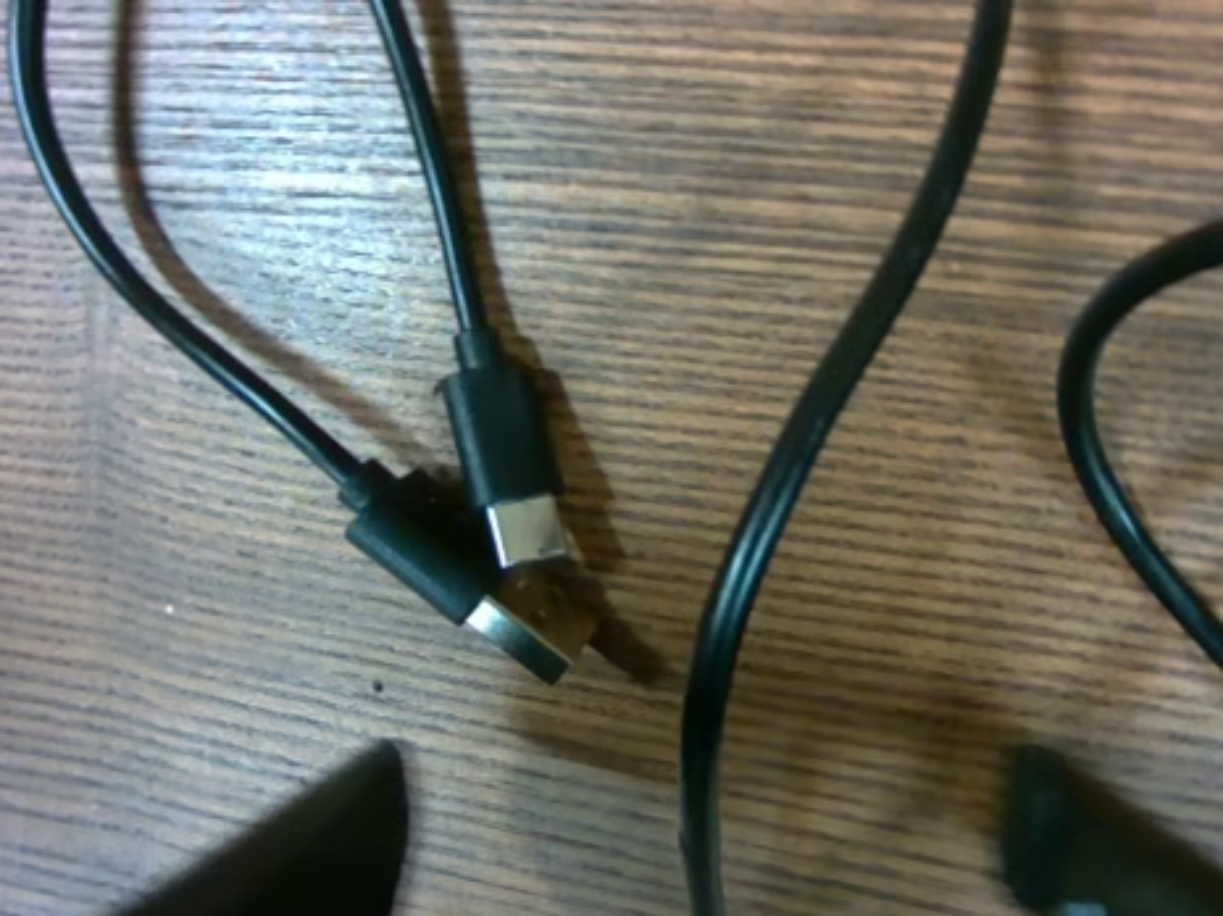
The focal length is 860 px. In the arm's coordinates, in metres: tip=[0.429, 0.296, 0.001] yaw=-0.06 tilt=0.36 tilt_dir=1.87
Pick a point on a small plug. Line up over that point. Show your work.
Small plug: at (508, 469)
Where the gripper would land: (729, 749)
Gap right in the image ~ -0.024 m
Gap up in the image ~ 0.035 m
Image right, in the arm's axes = (cos(yaw), sin(yaw)) = (cos(-0.06), sin(-0.06)) = (0.998, -0.060)
Image up, in the arm's axes = (-sin(yaw), cos(yaw)) = (0.060, 0.998)
Move = gap right * image right + gap up * image up = -0.024 * (0.998, -0.060) + 0.035 * (0.060, 0.998) = (-0.022, 0.036) m
Goal = tip + move = (0.429, 0.296) + (-0.022, 0.036) = (0.407, 0.332) m
Distance to move = sqrt((-0.022)**2 + 0.036**2) = 0.042 m
Lined up before the move (within 0.02 m)? 0.042 >= 0.02, so no
